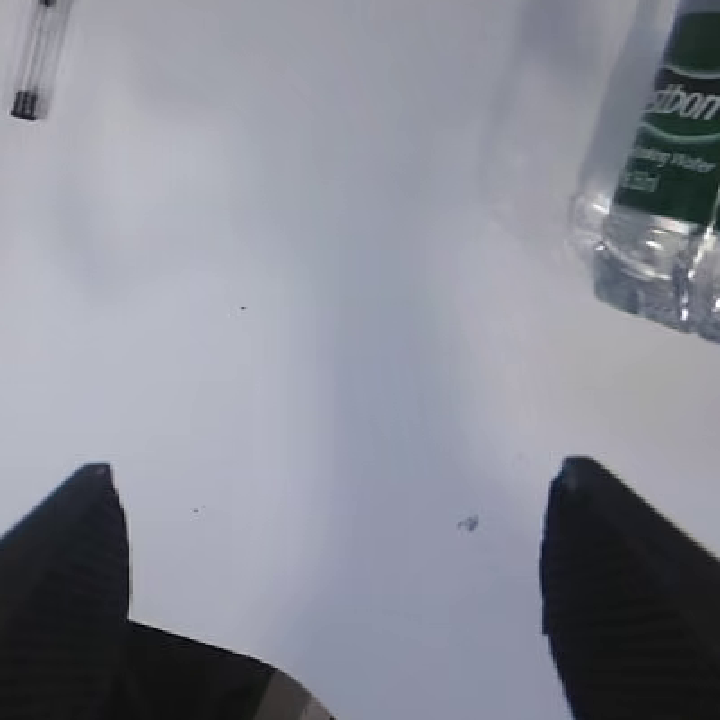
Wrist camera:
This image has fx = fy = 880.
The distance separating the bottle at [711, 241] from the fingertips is 5.8 inches.
